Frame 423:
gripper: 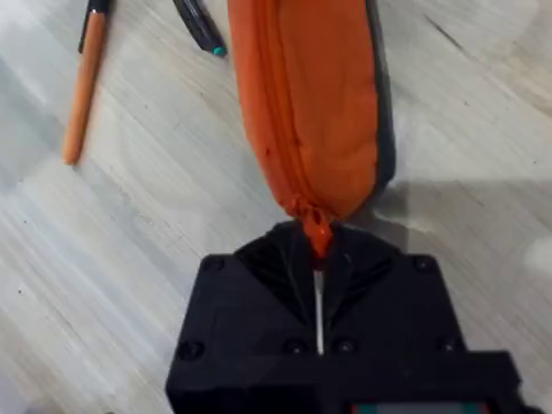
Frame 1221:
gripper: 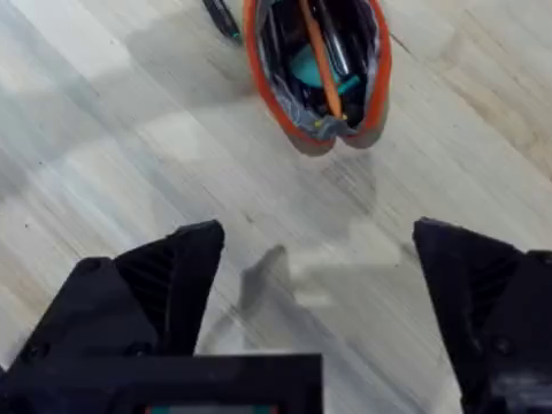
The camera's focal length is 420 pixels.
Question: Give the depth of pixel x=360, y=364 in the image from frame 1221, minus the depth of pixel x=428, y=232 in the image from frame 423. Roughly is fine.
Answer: 0.10 metres

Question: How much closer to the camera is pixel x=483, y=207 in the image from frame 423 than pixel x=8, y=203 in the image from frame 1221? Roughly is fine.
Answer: 0.15 metres

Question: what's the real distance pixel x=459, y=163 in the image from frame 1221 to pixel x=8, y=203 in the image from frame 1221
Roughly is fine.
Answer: about 0.40 metres

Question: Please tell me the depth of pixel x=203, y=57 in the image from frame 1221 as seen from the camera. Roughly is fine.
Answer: about 0.39 metres

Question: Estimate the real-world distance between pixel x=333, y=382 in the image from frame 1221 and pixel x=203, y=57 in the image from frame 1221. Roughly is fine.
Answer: about 0.31 metres

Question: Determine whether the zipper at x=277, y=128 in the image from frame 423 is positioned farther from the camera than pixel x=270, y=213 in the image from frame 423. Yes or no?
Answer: no

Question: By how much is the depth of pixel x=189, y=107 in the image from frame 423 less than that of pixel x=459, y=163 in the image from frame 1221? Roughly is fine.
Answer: 0.05 metres

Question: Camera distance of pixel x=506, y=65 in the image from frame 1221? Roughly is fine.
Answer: about 0.36 metres

